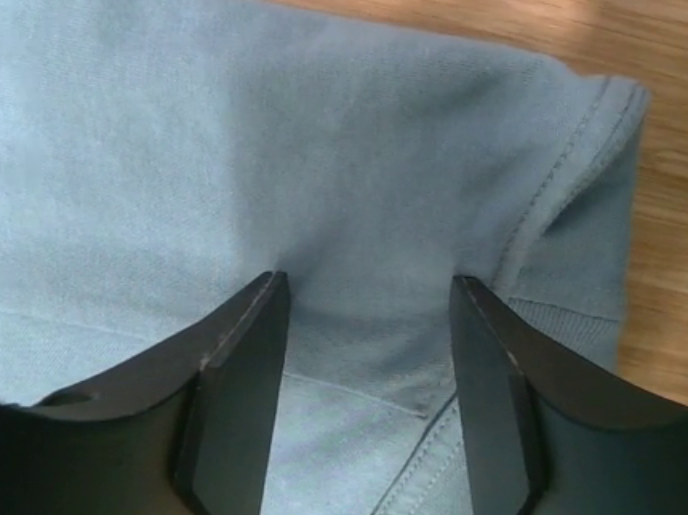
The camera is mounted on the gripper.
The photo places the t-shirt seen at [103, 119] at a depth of 0.144 m.
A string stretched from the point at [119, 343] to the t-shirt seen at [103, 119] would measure 0.056 m.
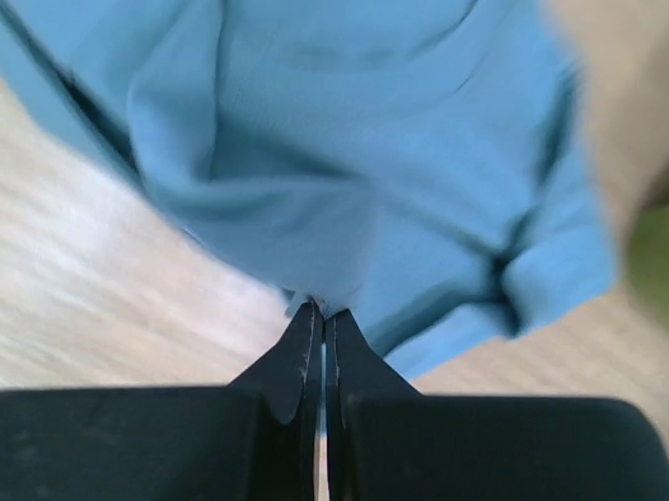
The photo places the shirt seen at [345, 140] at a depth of 0.223 m.
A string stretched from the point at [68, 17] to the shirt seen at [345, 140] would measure 0.116 m.
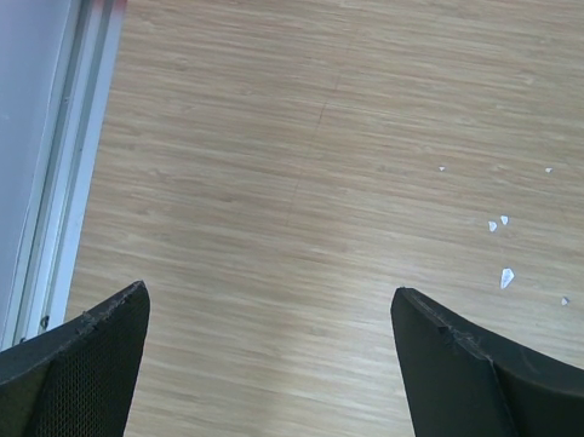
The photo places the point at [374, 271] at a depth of 0.374 m.
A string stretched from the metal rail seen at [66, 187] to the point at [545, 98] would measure 0.406 m.
